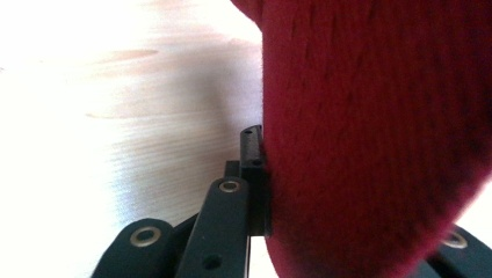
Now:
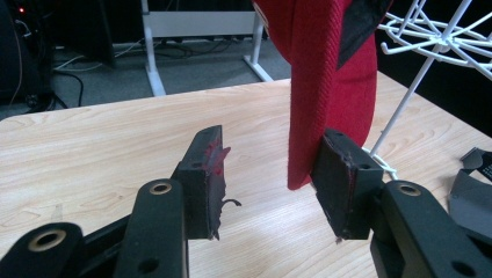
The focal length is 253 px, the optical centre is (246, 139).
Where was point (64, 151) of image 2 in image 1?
out of view
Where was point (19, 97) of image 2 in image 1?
out of view
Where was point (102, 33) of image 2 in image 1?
out of view
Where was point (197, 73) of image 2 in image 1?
out of view
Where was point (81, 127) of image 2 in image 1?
out of view
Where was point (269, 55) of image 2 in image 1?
out of view
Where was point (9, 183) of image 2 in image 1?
out of view
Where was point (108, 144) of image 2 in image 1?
out of view
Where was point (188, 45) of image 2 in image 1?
out of view
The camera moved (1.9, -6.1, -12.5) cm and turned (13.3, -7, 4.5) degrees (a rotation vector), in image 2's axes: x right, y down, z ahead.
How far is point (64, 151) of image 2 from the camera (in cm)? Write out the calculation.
Match in image 1: out of view, so can't triangulate
Estimated depth ≈ 33.5 cm
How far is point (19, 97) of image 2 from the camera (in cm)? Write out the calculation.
Match in image 1: out of view, so can't triangulate
Estimated depth ≈ 124.9 cm
